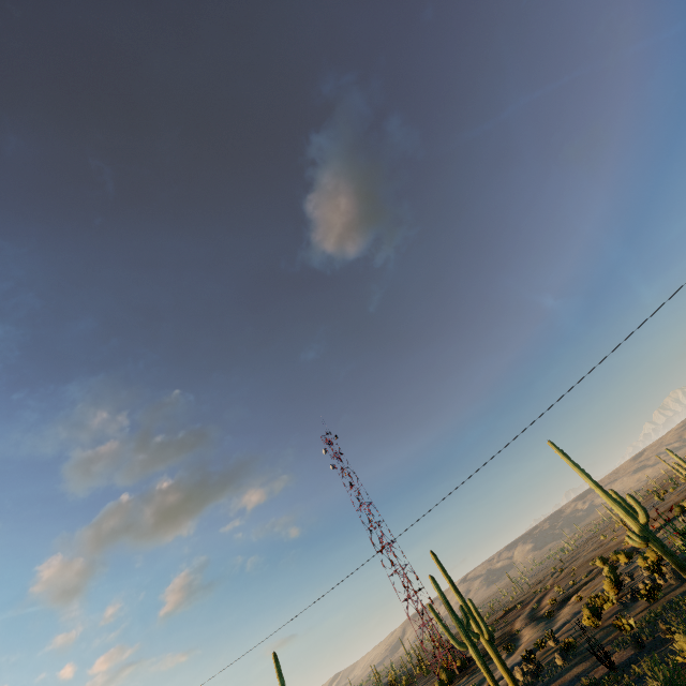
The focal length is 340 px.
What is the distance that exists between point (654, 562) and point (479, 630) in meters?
20.2

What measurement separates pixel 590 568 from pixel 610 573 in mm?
43486

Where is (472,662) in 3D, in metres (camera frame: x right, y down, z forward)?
(23.97, 59.38, 63.66)

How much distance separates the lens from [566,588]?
75062 millimetres

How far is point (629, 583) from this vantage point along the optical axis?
127 ft

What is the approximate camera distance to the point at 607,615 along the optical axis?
30.3 meters

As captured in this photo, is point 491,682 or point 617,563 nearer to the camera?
point 491,682

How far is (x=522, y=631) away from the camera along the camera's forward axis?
6025cm

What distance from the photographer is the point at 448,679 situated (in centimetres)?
5534

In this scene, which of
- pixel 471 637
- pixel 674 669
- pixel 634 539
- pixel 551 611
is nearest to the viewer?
pixel 674 669

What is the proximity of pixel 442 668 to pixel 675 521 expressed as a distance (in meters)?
52.9

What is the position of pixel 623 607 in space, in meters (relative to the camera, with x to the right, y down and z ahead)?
(23.65, 22.29, 28.94)

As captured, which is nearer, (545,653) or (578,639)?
(578,639)

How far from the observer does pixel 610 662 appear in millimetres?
18297

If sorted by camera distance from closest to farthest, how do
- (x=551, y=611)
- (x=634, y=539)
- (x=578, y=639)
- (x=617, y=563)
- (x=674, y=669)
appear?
(x=674, y=669)
(x=634, y=539)
(x=578, y=639)
(x=551, y=611)
(x=617, y=563)

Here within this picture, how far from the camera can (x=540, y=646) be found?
1374 inches

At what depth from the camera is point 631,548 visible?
222 feet

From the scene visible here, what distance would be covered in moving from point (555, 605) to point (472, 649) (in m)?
59.5

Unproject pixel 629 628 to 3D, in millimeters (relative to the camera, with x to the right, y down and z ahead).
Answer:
(18900, 18829, 22609)

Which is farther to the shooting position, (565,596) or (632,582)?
(565,596)

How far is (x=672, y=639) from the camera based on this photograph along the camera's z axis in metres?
17.5

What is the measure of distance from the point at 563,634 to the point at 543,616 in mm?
35195

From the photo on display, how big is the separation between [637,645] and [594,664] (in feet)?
13.6
